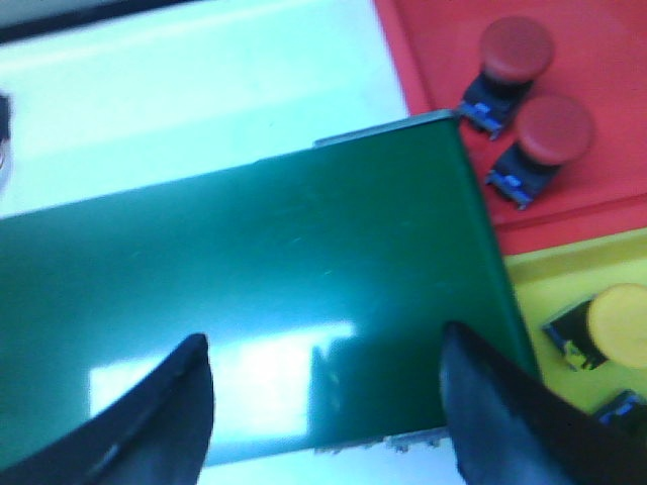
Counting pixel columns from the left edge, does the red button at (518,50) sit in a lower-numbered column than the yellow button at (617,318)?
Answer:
yes
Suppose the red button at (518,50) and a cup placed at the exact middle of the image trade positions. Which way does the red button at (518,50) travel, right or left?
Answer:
left
